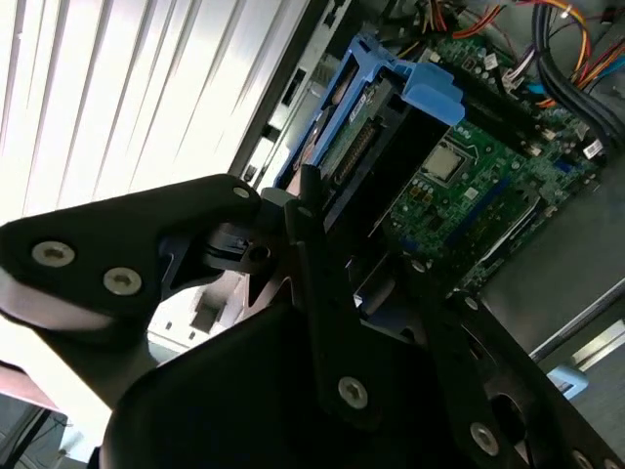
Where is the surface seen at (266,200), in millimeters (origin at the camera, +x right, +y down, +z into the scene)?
(-14, -10, 119)

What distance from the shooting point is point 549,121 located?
40.6cm

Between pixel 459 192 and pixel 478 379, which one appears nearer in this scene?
pixel 478 379

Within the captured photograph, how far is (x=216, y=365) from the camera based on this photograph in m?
0.066

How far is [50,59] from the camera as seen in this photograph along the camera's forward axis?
417mm

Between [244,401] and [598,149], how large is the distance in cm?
41.4

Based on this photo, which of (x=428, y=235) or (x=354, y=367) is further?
(x=428, y=235)

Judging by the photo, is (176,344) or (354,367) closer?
(354,367)

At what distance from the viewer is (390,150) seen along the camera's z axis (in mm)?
124

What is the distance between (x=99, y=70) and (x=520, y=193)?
18.81 inches

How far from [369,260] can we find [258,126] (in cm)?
17.2

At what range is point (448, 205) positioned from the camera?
46.3 centimetres

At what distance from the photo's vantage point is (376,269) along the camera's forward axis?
0.130m

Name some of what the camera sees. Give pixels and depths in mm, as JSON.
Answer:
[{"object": "disk", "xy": [381, 128], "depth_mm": 125}]

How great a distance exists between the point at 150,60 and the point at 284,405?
442 mm

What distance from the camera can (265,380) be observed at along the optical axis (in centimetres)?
6.8

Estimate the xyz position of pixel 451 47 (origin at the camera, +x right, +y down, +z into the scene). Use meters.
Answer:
(0.138, -0.182, 0.377)

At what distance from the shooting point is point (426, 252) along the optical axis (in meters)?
0.497
